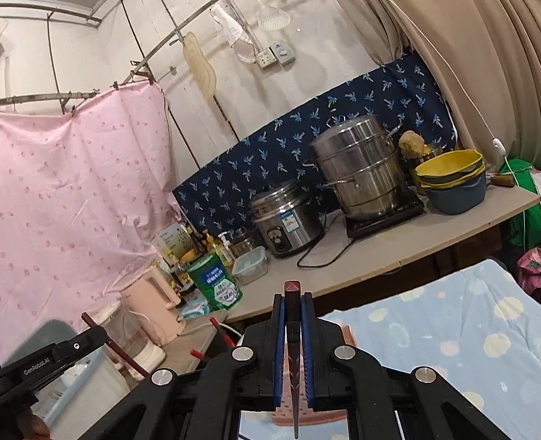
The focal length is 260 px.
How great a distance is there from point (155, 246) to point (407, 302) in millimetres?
1151

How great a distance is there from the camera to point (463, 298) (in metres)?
0.395

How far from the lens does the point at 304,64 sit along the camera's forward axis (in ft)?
3.697

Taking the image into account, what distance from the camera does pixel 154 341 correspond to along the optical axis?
760 mm

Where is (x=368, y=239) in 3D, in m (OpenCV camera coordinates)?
(0.321, 0.063, 0.812)

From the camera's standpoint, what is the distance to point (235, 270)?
100.4 cm

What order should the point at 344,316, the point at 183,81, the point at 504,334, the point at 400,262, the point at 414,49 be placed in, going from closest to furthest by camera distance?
1. the point at 504,334
2. the point at 344,316
3. the point at 400,262
4. the point at 414,49
5. the point at 183,81

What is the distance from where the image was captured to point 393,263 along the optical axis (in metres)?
0.613

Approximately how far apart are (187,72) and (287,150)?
765 mm

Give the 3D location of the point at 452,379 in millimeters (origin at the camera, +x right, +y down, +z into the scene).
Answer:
(268, 235, 264)

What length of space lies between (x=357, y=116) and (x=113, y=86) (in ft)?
4.065

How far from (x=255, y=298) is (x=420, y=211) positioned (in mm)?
629

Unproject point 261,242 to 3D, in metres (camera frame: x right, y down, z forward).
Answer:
(-0.043, 0.108, 1.245)

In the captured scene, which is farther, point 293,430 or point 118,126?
point 118,126

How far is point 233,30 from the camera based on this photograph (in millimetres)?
901

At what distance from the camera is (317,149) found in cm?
82.8

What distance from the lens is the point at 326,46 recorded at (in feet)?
3.513

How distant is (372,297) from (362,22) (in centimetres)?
119.8

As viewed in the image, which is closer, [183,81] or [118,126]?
[118,126]

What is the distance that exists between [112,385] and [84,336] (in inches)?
18.64

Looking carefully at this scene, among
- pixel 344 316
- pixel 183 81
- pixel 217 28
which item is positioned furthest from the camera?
pixel 183 81

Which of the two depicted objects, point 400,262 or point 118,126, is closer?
point 400,262

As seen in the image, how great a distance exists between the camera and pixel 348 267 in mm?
718
